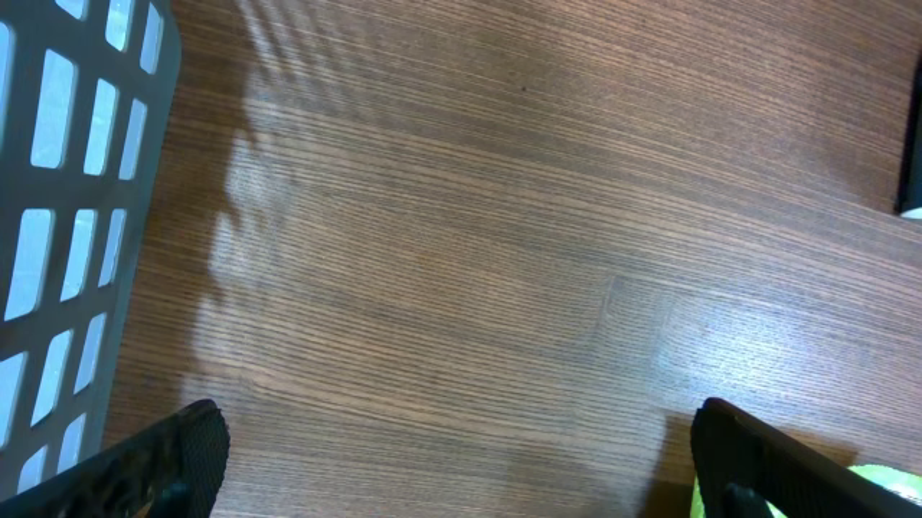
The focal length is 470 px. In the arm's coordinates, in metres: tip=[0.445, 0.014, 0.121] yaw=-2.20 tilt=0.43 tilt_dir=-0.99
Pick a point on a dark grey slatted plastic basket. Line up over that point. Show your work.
Dark grey slatted plastic basket: pixel (88, 49)
Where the gripper would land: (417, 315)
Offset right in the image ≈ -0.101 m
Offset up in the image ≈ 0.092 m
Image right, in the arm's axes = (cos(yaw), sin(yaw)) = (cos(-2.20), sin(-2.20)) = (-0.589, -0.808)
Image up, in the arm's axes = (-sin(yaw), cos(yaw)) = (0.808, -0.589)
Move = offset right × image right + offset up × image up = -0.101 × (-0.589, -0.808) + 0.092 × (0.808, -0.589) = (0.134, 0.027) m
New position = tip + move = (0.445, 0.014) + (0.134, 0.027) = (0.579, 0.041) m
Distance to move = √(0.134² + 0.027²) = 0.137 m
Lined up before the move (within 0.02 m)? 0.137 ≥ 0.02, so no
